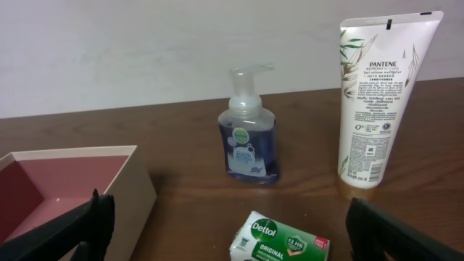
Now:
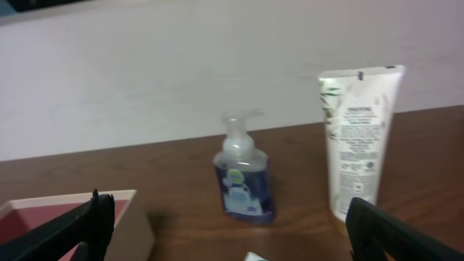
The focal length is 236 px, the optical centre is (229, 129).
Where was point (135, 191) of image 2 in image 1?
[136, 147]
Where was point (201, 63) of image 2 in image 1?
[206, 19]
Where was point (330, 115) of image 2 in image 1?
[348, 71]
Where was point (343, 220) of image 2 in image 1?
[349, 184]
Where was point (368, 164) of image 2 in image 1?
[384, 126]
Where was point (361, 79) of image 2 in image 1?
[389, 28]
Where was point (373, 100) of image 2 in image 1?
[400, 53]
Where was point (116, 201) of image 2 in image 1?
[116, 156]
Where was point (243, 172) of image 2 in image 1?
[248, 132]
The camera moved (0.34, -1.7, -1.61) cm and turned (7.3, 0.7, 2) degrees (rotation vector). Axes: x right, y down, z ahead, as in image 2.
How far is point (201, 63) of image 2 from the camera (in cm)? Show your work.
Same point in image 1: (206, 19)
Lens distortion: small
Corrected for the turn = (206, 19) rotated by (-7.3, -0.7, -2) degrees = (201, 54)
Shift in y = 54 - 63 = -9 px, too small to triangulate
Estimated depth ≈ 56.6 cm
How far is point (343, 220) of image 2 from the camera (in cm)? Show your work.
Same point in image 1: (349, 184)
Lens distortion: small
Corrected for the turn = (349, 184) rotated by (-7.3, -0.7, -2) degrees = (352, 212)
Shift in x = 352 - 343 = 9 px, too small to triangulate
Estimated depth ≈ 29.5 cm
